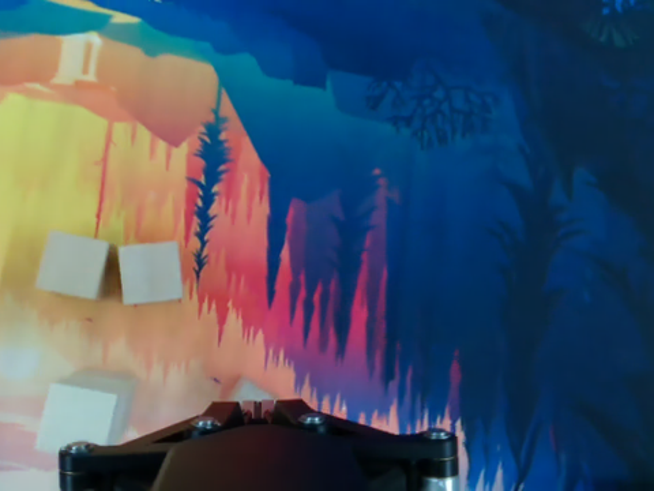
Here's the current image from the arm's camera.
Q1. In this picture, how far from the camera is the block @ [76, 254]?
A1. Approx. 12 inches.

